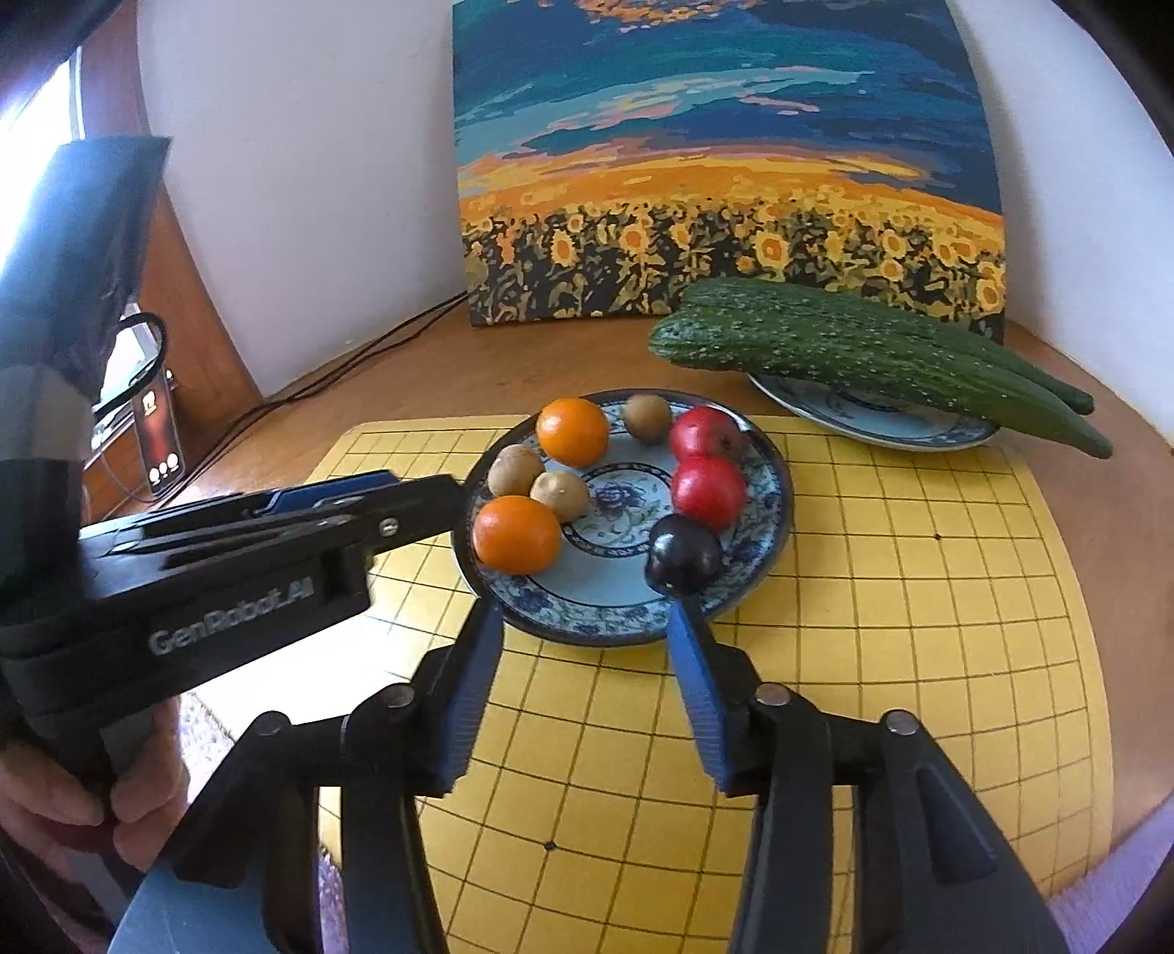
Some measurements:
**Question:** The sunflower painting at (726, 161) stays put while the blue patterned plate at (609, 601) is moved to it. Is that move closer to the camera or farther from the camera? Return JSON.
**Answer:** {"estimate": "farther"}

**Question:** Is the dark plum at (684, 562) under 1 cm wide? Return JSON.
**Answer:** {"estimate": false}

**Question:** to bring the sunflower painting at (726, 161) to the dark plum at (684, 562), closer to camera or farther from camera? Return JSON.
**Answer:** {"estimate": "closer"}

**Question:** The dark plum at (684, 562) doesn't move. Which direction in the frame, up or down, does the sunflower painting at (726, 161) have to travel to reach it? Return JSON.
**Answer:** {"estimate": "down"}

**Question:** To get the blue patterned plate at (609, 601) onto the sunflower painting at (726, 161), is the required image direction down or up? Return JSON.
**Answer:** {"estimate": "up"}

